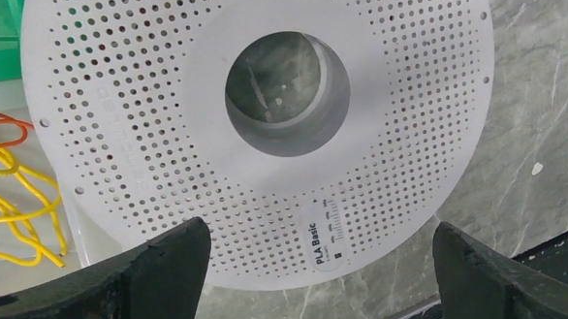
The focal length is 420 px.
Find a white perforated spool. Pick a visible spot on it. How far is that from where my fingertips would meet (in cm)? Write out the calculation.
Where the fingertips would meet: pixel (320, 225), depth ≈ 14.9 cm
White perforated spool: pixel (148, 11), depth ≈ 15.4 cm
Forward = object depth - fingertip depth = 15.4 - 14.9 = 0.5 cm
Right of the fingertips ≈ -6.4 cm
Down from the fingertips ≈ -7.9 cm
Distance = √(forward² + right² + down²) = √(0.5² + (-6.4)² + (-7.9)²) = 10.2 cm
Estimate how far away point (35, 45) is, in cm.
14.8
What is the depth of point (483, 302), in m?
0.10
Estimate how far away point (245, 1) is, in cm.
16.2
